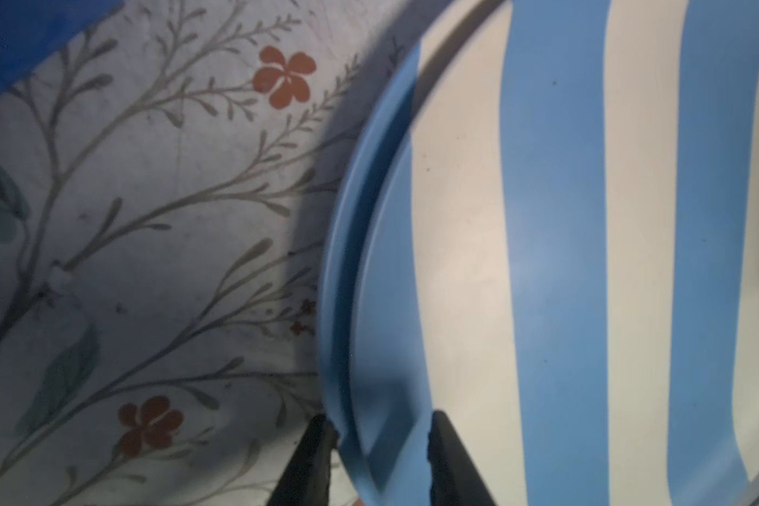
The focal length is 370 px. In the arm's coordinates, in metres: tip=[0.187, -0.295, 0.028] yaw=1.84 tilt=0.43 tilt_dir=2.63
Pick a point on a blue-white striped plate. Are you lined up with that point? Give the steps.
Blue-white striped plate: at (625, 172)
Spot straight below the gripper: (372, 431)
Error right in the picture ≈ 0.081 m
Error up in the picture ≈ 0.062 m
Picture right, in the arm's axes = (cos(yaw), sin(yaw)) = (cos(1.84), sin(1.84)) = (-0.266, 0.964)
Picture up, in the arm's axes = (-sin(yaw), cos(yaw)) = (-0.964, -0.266)
Move = error right × picture right + error up × picture up = 0.081 × (-0.266, 0.964) + 0.062 × (-0.964, -0.266) = (-0.081, 0.062) m
New position = tip + move = (0.187, -0.295) + (-0.081, 0.062) = (0.106, -0.233) m
Length of the move = √((-0.081)² + 0.062²) = 0.102 m
Lined up (within 0.02 m)? 0.102 ≥ 0.02, so no
